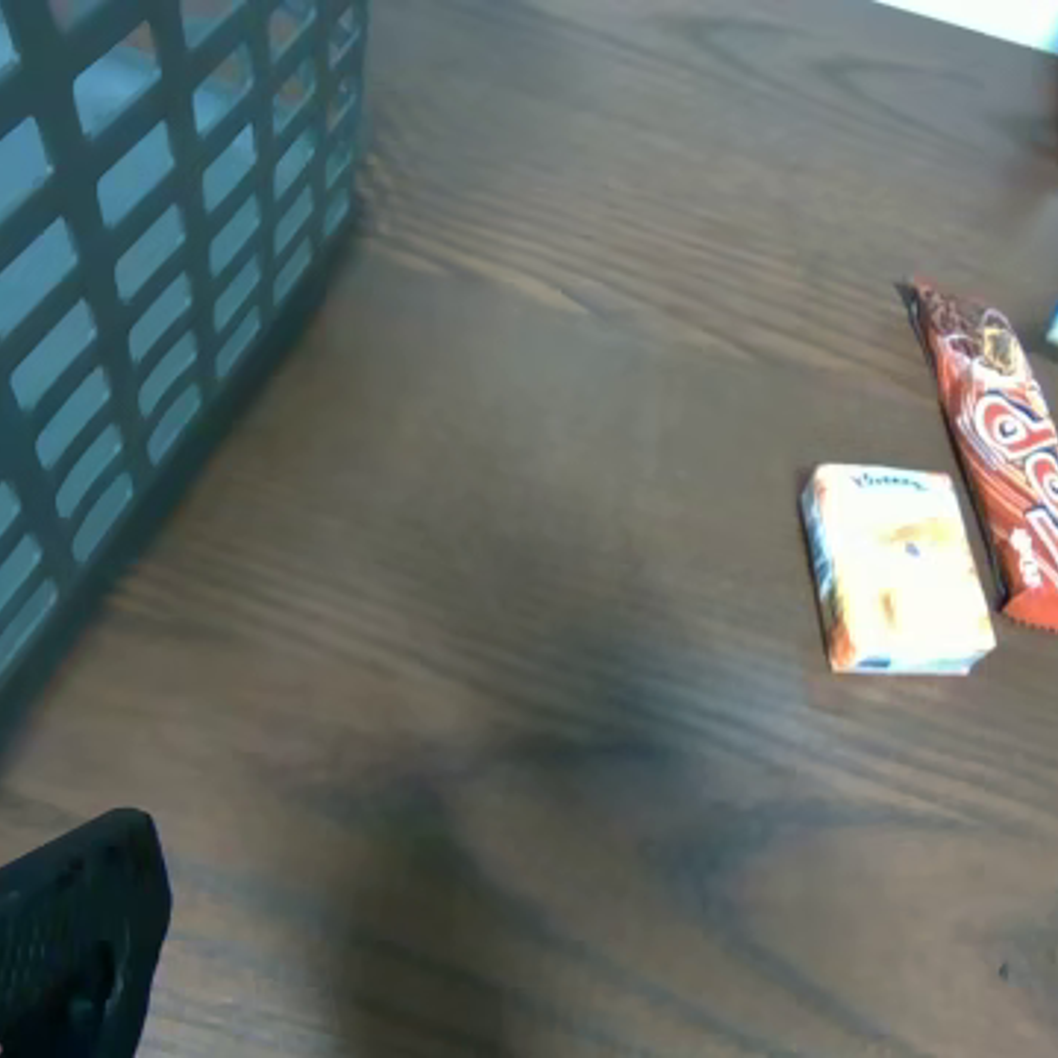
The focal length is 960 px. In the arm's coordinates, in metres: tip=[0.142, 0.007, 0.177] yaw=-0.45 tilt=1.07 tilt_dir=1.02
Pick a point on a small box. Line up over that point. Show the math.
Small box: at (891, 559)
Going straight down, the gripper lands: below the picture
Error right in the picture ≈ 0.129 m
Error up in the picture ≈ 0.157 m
Picture right, in the arm's axes = (cos(yaw), sin(yaw)) = (cos(-0.45), sin(-0.45)) = (0.900, -0.435)
Picture up, in the arm's axes = (-sin(yaw), cos(yaw)) = (0.435, 0.900)
Move = error right * picture right + error up * picture up = 0.129 * (0.900, -0.435) + 0.157 * (0.435, 0.900) = (0.184, 0.085) m
Target = tip + move = (0.142, 0.007) + (0.184, 0.085) = (0.326, 0.092) m
Distance to move = sqrt(0.184^2 + 0.085^2) = 0.203 m
Lined up to begin with (within 0.02 m)? 0.203 >= 0.02, so no
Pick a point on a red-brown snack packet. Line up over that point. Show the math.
Red-brown snack packet: at (1041, 539)
Going straight down, the gripper lands: below the picture
Error right in the picture ≈ 0.195 m
Error up in the picture ≈ 0.176 m
Picture right, in the arm's axes = (cos(yaw), sin(yaw)) = (cos(-0.45), sin(-0.45)) = (0.900, -0.435)
Picture up, in the arm's axes = (-sin(yaw), cos(yaw)) = (0.435, 0.900)
Move = error right * picture right + error up * picture up = 0.195 * (0.900, -0.435) + 0.176 * (0.435, 0.900) = (0.252, 0.074) m
Target = tip + move = (0.142, 0.007) + (0.252, 0.074) = (0.394, 0.081) m
Distance to move = sqrt(0.252^2 + 0.074^2) = 0.263 m
Lined up to begin with (within 0.02 m)? 0.263 >= 0.02, so no
